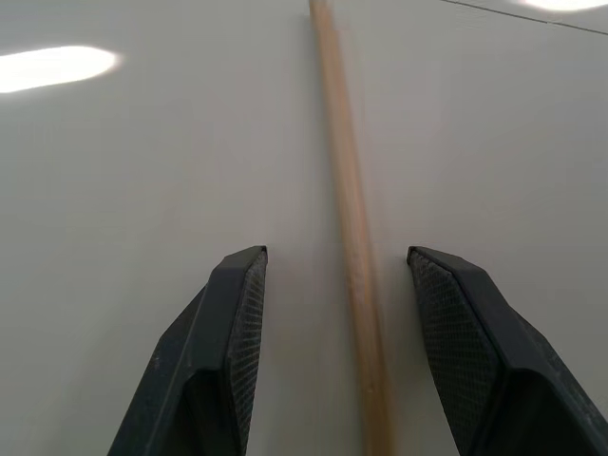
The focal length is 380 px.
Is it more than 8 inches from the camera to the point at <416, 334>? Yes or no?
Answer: No.
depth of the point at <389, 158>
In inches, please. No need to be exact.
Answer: 4 inches.
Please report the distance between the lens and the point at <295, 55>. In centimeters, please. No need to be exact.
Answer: 14 centimeters.
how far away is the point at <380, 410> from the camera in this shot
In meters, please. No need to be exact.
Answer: 0.09 meters.
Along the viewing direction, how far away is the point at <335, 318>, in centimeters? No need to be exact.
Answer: 9 centimeters.
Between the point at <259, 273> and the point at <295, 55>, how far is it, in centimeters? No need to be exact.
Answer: 9 centimeters.
